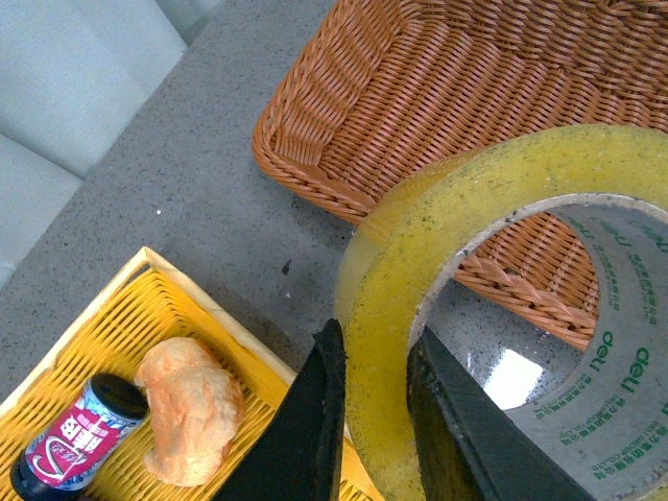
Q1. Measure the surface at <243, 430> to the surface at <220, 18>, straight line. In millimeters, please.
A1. 385 millimeters.

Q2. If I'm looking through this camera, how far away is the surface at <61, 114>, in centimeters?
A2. 34.4 centimeters.

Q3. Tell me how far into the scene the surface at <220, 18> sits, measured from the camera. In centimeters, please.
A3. 41.4 centimeters.

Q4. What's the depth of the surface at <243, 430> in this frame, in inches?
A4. 11.7 inches.

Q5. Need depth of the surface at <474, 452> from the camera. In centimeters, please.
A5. 6.2 centimeters.

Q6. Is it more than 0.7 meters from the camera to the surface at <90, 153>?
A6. No.

